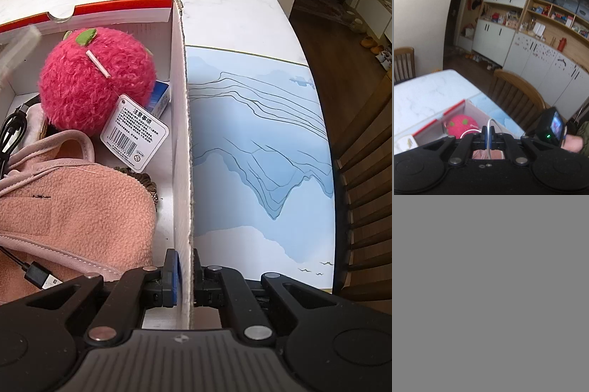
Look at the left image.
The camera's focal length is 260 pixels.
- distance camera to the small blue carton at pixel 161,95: 22.2 centimeters
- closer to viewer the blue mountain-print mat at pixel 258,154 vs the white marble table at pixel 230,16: the blue mountain-print mat
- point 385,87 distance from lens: 41.6 centimeters
